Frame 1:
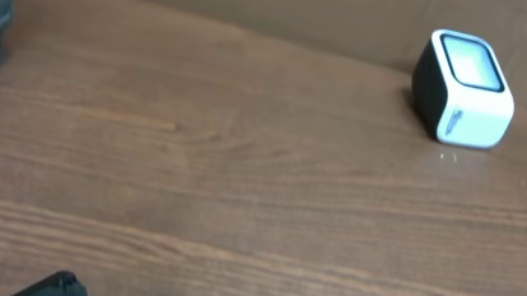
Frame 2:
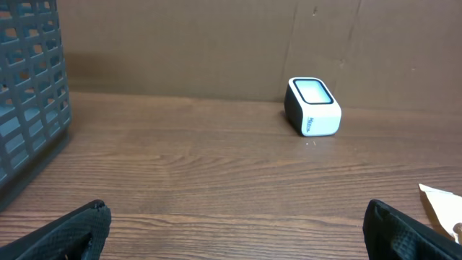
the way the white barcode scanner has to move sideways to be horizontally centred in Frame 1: left.
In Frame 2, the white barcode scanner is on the right.
